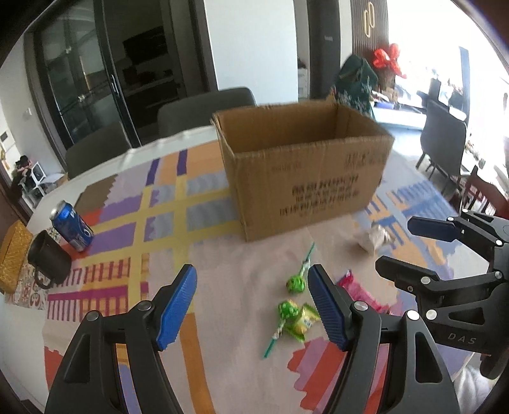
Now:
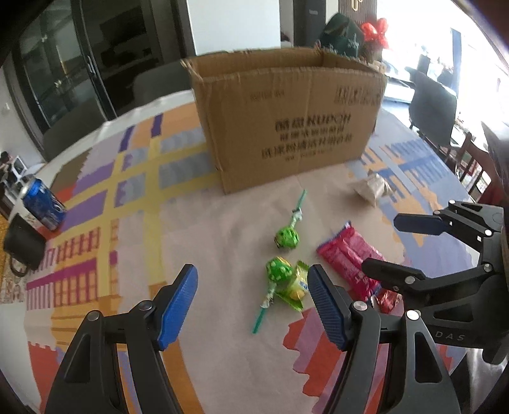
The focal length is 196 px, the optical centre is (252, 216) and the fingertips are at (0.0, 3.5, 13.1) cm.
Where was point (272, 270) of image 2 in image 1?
[282, 310]
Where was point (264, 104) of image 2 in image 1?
[284, 174]
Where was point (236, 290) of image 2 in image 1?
[252, 324]
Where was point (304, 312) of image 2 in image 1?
[306, 343]
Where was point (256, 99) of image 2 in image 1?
[277, 171]
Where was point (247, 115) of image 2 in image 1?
[270, 184]
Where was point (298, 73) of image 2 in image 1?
[314, 148]
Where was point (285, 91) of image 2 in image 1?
[302, 163]
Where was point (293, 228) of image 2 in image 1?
[302, 276]
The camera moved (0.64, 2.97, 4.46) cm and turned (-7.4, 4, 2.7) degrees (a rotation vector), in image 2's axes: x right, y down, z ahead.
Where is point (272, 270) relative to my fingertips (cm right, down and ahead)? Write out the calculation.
Same point in image 1: (282, 310)
Lens distortion: small
Without the rotation = (282, 310) rotated by (7.4, -4, -2.7) degrees = (271, 279)
Disparity in y = 279 - 270 = 9 px, too small to triangulate
Depth: about 17.2 cm
Right of the camera: about 1.8 cm
Down from the camera: about 4.9 cm
From the fingertips = (right, down, depth) - fingertips = (1.8, 4.9, 17.2) - (0.0, 3.5, 13.1) = (1.8, 1.4, 4.1) cm
Between the fingers? no
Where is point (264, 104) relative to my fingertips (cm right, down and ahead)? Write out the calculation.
Same point in image 1: (284, 174)
Lens distortion: too large to triangulate
Depth: about 15.8 cm
Right of the camera: about 1.1 cm
Down from the camera: about -10.2 cm
From the fingertips = (right, down, depth) - fingertips = (1.1, -10.2, 15.8) - (0.0, 3.5, 13.1) = (1.1, -13.7, 2.7) cm
Between the fingers? no
